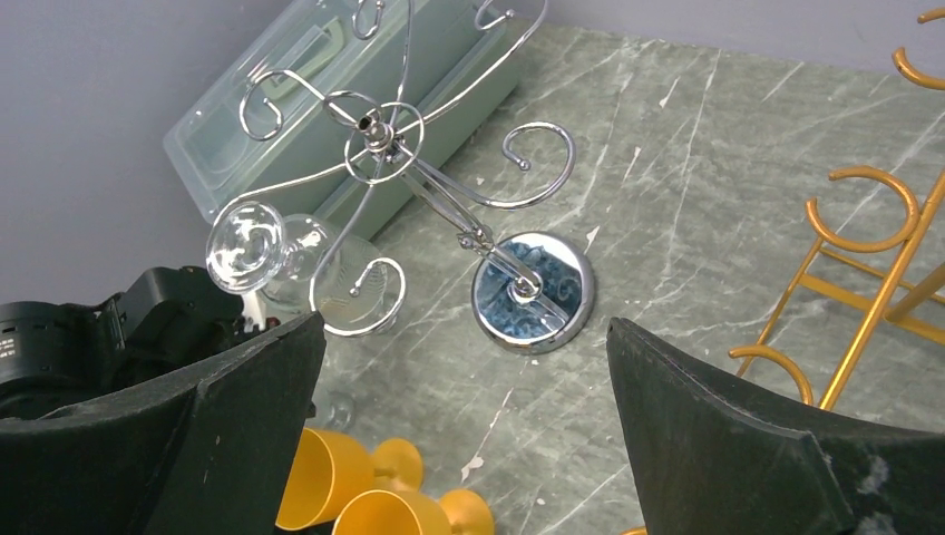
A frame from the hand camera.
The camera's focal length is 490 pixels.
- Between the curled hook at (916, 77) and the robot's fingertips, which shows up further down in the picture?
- the robot's fingertips
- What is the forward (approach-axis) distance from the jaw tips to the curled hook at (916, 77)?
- 96 millimetres
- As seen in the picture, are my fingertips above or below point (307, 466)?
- above
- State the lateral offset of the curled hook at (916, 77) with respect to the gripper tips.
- 176 millimetres right
